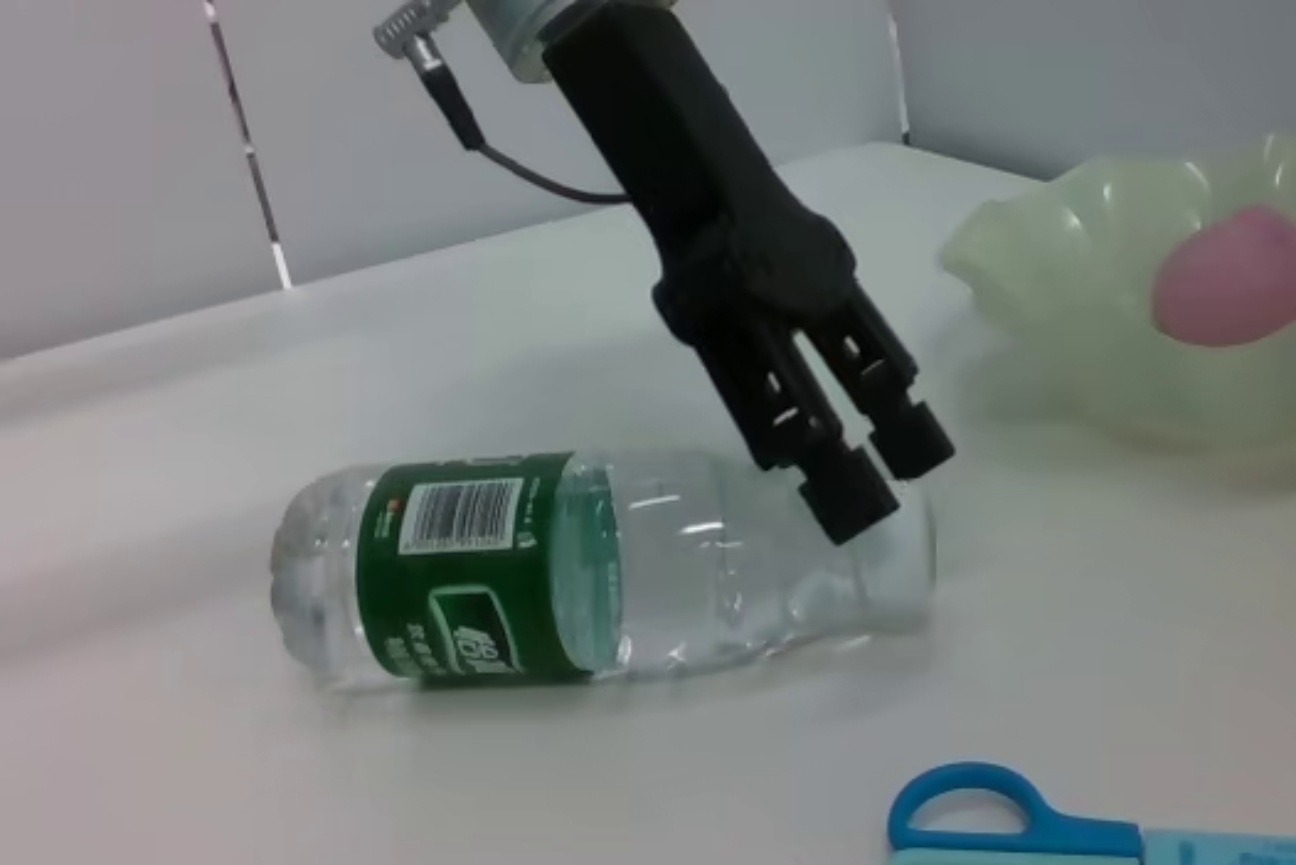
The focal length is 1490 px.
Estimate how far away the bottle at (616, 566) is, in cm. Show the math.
Actual span ≈ 18.3 cm
Opposite edges: (273, 576), (931, 557)
Span in the image = √((931 − 273)² + (576 − 557)²) = 658 px
Distance = focal length × actual span / span in the image = 1490 × 18.3 / 658 = 41.4 cm
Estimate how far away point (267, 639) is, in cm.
45.9
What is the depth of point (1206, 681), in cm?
37.3
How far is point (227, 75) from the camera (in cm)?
82.4
